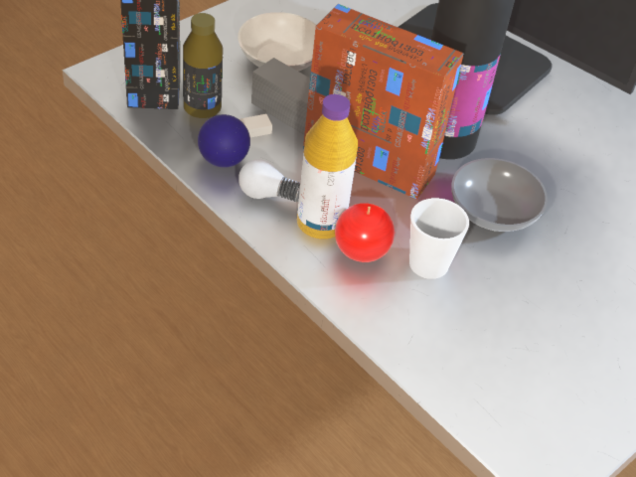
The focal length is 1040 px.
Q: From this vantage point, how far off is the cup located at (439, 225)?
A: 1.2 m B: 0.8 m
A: A
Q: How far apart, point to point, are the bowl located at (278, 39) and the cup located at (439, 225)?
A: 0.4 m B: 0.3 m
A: A
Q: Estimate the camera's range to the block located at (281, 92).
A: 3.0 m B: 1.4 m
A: B
